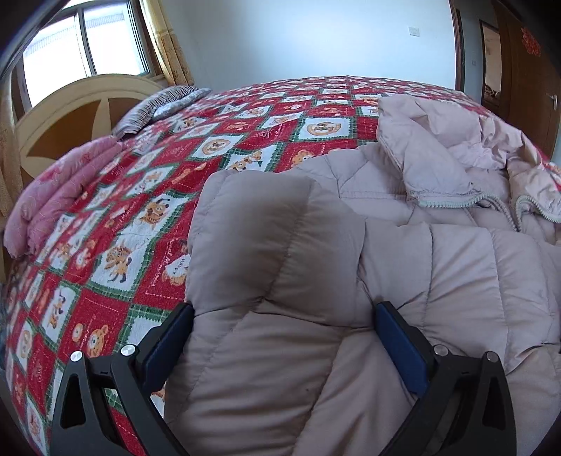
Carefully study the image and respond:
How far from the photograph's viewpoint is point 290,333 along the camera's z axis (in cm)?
8.6

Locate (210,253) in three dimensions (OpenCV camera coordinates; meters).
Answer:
(-0.033, 0.005, 0.094)

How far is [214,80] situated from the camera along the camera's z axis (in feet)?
5.42

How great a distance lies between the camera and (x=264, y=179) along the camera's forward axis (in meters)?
0.11

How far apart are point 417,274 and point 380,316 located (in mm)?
29

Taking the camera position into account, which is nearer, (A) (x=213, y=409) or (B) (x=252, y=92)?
(A) (x=213, y=409)

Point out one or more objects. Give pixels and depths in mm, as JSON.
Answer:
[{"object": "bed", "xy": [146, 217], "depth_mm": 227}, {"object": "padded jacket", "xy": [437, 281], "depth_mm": 87}]

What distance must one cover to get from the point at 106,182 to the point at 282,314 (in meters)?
0.56

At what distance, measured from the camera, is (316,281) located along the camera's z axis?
0.317ft

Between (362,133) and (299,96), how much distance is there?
14.44 inches

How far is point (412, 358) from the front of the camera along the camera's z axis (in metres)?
0.06

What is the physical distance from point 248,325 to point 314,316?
0.097 ft

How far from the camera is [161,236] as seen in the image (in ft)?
0.65

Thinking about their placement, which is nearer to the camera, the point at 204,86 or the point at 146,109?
the point at 146,109

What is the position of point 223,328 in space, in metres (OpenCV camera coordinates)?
(-0.025, 0.037, 0.085)

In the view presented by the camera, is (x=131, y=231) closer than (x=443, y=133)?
No

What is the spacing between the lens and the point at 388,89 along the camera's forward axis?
535 mm

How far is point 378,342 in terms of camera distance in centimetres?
8.7
